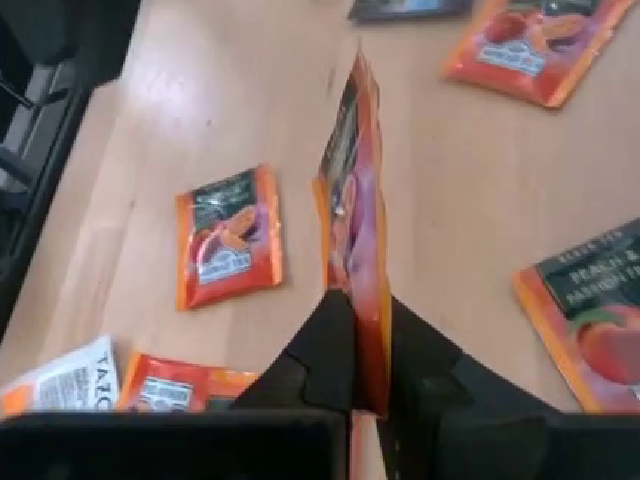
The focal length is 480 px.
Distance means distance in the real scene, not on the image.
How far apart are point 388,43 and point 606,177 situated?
5.75 inches

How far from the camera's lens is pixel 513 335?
0.626 feet

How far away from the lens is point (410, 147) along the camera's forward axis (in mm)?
248

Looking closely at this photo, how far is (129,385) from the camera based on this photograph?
0.25m

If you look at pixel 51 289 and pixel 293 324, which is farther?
pixel 51 289

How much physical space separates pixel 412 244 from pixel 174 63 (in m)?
0.26

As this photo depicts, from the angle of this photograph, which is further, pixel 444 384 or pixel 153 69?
pixel 153 69

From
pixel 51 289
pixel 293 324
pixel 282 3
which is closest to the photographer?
pixel 293 324

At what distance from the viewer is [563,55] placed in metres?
0.23

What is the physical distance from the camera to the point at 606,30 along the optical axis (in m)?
0.23

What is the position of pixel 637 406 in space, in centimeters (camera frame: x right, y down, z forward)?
(10.6, 5.5, 16.3)

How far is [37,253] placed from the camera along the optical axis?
1.118 feet

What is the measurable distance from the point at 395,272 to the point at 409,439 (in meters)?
0.16

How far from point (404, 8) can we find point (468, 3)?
0.04 meters

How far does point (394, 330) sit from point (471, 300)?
128 mm

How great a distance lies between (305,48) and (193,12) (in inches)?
5.39

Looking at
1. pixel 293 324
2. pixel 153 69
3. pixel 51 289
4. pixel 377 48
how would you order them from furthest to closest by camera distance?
pixel 153 69 → pixel 51 289 → pixel 377 48 → pixel 293 324

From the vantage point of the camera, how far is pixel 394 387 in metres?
0.07

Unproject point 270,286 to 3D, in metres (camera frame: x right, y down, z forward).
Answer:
(-0.025, 0.023, 0.243)

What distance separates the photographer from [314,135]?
0.28 m

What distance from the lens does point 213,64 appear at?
13.79 inches

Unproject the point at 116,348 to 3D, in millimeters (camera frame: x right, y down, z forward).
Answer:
(-115, 61, 270)

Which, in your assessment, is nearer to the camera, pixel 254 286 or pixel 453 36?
pixel 254 286
